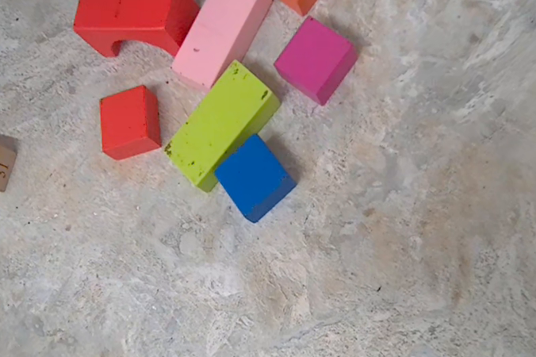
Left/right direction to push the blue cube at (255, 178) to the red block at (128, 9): left.
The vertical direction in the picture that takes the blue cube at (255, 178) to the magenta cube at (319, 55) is up.
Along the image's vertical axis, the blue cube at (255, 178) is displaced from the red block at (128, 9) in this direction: down.
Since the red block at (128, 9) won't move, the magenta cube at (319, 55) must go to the left in the image to meet it.
